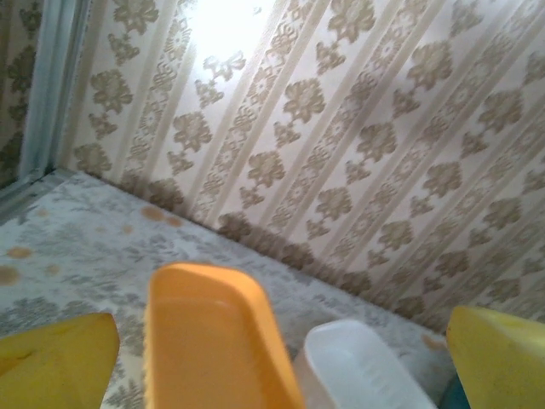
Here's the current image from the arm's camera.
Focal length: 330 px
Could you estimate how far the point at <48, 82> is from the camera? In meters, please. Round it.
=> Along the camera's viewing axis, the point at <48, 82> is 0.50 m out.
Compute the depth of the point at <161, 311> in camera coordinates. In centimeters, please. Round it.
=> Seen from the camera, the point at <161, 311> lies at a depth of 44 cm.
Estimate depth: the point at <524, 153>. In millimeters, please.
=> The depth of the point at <524, 153> is 553 mm.
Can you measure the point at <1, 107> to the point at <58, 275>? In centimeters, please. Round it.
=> The segment joining the point at <1, 107> and the point at <58, 275> has a length of 25 cm.
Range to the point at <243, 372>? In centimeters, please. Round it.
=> From where the picture was taken, the point at <243, 372> is about 42 cm away.
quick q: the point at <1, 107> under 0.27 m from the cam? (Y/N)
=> N
